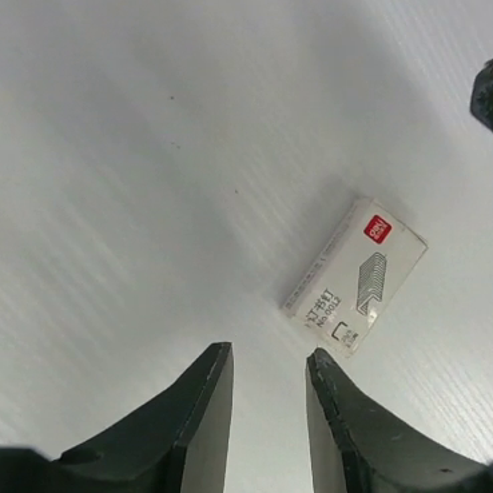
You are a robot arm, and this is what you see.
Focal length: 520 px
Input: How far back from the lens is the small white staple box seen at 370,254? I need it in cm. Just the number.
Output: 19.7
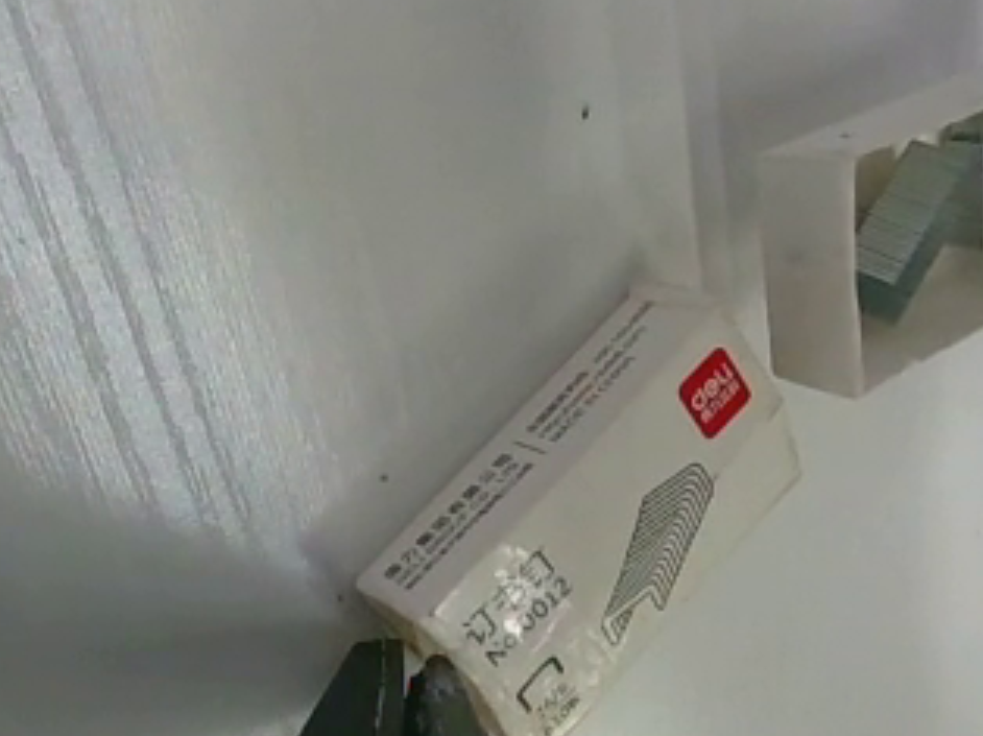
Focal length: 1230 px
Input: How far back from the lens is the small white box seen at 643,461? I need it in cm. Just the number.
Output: 14.3
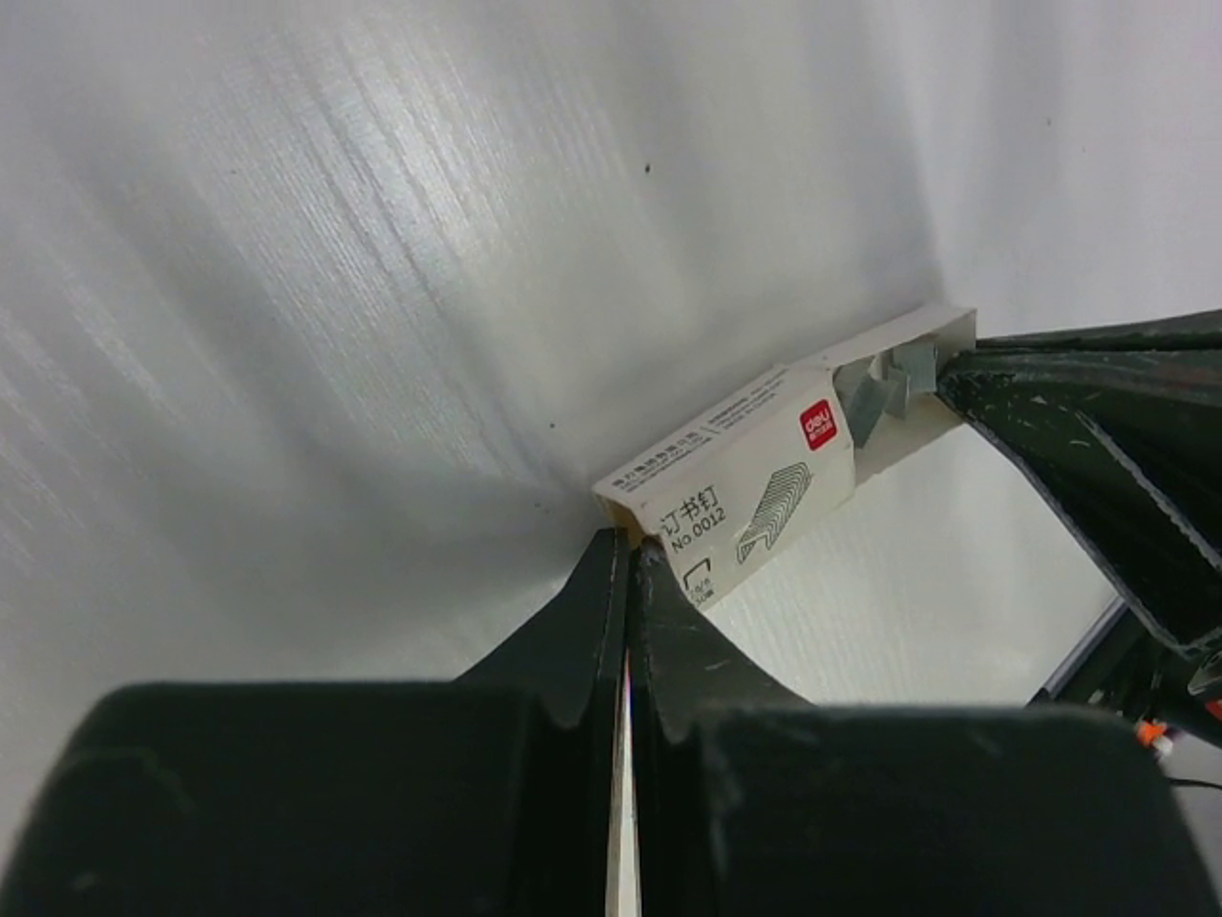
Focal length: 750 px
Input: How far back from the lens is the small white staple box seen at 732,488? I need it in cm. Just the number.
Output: 14.2
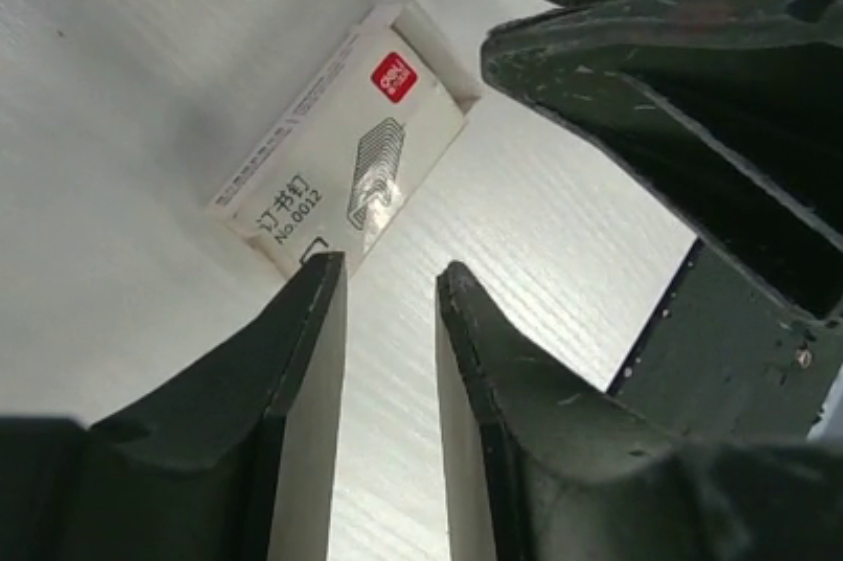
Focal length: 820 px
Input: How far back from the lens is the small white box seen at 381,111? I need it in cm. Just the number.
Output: 17.2
